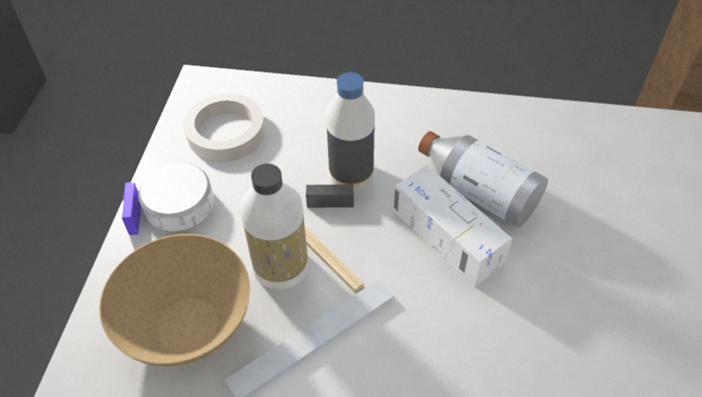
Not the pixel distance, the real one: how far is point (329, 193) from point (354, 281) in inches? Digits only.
4.6
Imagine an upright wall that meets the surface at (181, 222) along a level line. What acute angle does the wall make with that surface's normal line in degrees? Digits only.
90
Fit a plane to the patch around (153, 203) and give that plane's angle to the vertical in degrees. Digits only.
89
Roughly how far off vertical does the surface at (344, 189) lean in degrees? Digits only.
90
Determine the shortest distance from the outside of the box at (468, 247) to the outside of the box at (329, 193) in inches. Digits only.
1.9
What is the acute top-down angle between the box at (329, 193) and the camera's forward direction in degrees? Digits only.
89
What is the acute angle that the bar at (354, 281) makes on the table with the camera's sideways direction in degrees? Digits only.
49
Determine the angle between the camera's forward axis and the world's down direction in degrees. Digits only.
39
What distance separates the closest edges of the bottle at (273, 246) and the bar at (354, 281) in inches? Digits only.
0.3
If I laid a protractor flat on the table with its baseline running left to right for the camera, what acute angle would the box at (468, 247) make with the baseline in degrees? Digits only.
51
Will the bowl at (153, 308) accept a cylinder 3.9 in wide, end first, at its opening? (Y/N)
Y
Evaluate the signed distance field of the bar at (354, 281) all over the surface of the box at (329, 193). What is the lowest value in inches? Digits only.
1.1
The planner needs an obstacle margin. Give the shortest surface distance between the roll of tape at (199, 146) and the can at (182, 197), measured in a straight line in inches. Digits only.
1.4
